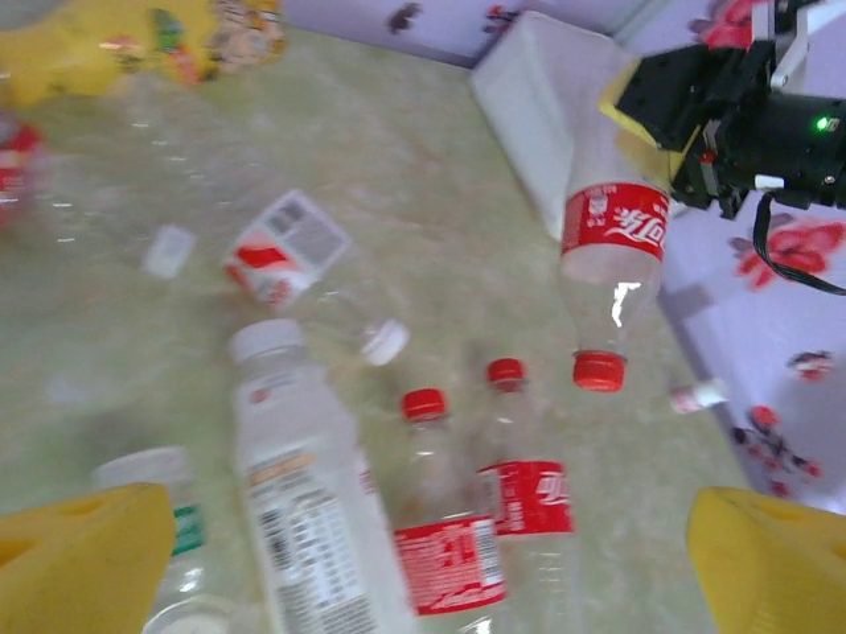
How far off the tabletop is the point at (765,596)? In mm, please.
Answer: 269 mm
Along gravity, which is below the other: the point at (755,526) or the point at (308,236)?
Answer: the point at (308,236)
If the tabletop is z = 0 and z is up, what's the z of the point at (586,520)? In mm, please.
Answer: 0 mm
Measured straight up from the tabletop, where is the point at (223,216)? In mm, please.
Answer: 51 mm
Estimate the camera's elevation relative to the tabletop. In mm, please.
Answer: 311 mm
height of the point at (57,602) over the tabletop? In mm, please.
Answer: 223 mm
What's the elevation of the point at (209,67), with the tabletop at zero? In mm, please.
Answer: 45 mm
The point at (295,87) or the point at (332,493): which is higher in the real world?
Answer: the point at (332,493)
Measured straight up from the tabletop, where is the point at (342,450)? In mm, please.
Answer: 64 mm
